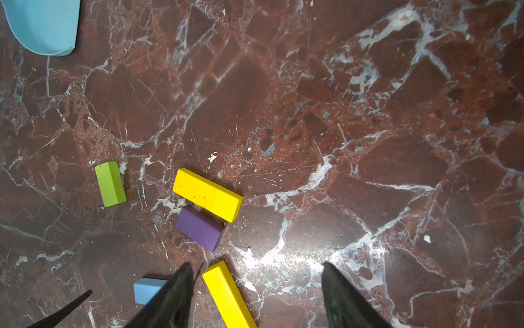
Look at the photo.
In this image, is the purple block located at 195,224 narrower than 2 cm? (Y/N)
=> N
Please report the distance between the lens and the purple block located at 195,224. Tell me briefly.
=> About 23.8 cm from the camera.
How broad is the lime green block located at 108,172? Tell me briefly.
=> Around 3.4 cm across.
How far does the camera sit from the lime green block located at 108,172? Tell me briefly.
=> 27.5 cm or so.
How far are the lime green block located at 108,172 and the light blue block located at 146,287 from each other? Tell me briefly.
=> Somewhere around 16.7 cm.
